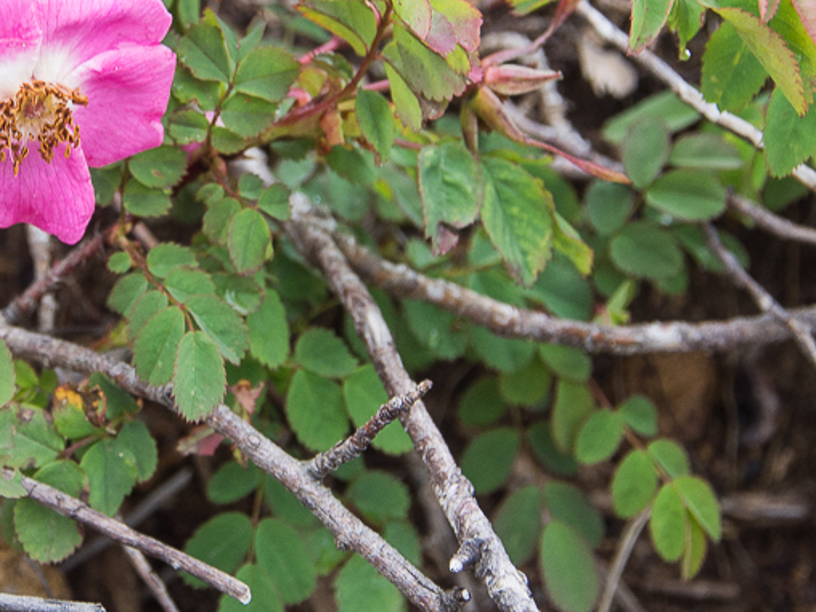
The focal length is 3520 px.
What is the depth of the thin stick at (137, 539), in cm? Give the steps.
Edge pixels: (22, 483), (250, 596)
Physical size ≈ 3.7 cm
Size in pixels = √((250 - 22)² + (596 - 483)²) = 254 px
Depth = focal length · physical size / size in pixels = 3520 · 3.7 / 254 = 51.3 cm
